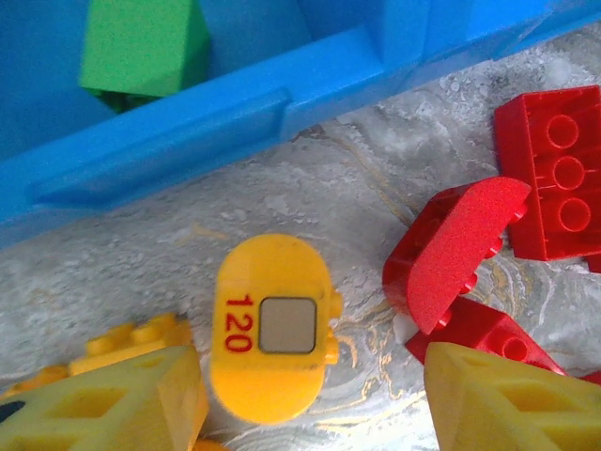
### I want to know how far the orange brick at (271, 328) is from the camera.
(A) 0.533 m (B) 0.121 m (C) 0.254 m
B

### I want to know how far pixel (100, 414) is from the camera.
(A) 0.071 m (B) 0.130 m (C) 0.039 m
A

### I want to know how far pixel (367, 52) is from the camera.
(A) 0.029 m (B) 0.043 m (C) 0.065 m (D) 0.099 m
D

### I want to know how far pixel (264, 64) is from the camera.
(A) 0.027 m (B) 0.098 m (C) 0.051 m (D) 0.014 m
B

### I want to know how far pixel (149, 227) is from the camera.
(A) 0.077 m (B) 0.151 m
B

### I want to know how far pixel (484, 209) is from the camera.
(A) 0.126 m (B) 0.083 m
A

